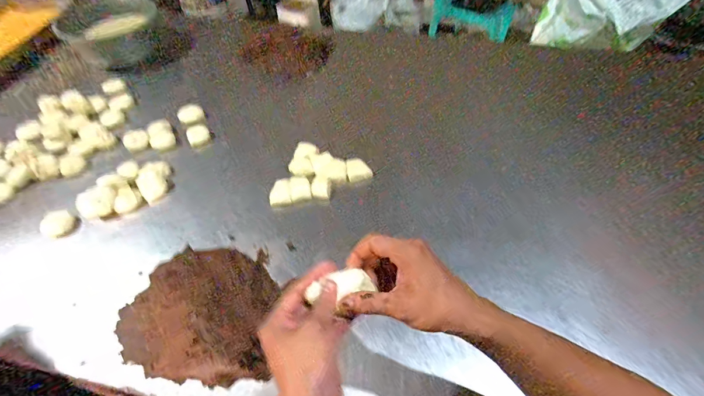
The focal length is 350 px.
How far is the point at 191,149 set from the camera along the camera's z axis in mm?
870

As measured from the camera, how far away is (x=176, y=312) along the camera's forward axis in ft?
1.72

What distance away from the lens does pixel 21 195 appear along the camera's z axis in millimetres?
778

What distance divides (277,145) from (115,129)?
0.45m

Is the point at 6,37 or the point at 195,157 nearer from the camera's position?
the point at 195,157

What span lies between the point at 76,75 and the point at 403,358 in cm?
126.1

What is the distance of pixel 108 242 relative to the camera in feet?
2.30

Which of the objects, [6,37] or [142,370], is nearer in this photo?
[142,370]

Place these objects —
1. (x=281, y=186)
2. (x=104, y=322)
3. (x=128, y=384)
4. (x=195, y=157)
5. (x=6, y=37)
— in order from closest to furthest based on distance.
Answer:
(x=128, y=384)
(x=104, y=322)
(x=281, y=186)
(x=195, y=157)
(x=6, y=37)

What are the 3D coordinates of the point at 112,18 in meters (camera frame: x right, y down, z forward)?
(-0.760, -0.567, 1.096)

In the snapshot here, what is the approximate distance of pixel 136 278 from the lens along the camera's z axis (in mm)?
654

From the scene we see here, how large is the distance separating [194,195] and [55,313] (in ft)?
1.06

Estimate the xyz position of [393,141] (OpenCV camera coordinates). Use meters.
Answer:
(0.091, -0.125, 0.765)

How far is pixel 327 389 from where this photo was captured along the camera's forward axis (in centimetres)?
29.8

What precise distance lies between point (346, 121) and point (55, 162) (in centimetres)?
69.0

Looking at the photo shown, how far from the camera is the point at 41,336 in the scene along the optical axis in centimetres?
61.1

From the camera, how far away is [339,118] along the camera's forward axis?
0.83 metres

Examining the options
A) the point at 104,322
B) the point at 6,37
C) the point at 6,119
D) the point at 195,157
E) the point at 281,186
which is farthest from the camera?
the point at 6,37

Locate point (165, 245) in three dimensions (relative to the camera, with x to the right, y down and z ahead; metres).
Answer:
(-0.378, 0.095, 0.701)

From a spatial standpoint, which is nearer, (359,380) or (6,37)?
(359,380)

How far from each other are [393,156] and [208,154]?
463mm

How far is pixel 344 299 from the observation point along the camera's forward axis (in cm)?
33.6

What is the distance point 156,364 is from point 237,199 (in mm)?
352
